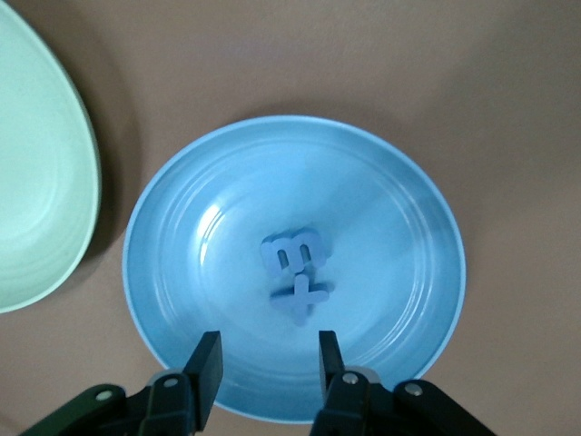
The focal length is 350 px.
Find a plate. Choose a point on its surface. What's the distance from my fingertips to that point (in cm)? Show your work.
Where the fingertips would meet: at (269, 347), depth ≈ 16.4 cm
Plate: at (390, 228), depth ≈ 20.7 cm
Forward = object depth - fingertip depth = 20.7 - 16.4 = 4.3 cm
Right of the fingertips ≈ 6.9 cm
Down from the fingertips ≈ -5.4 cm
Total distance = √(forward² + right² + down²) = √(4.3² + 6.9² + (-5.4)²) = 9.8 cm
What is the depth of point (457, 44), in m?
0.184
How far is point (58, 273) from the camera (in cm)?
21.3
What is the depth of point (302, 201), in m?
0.208
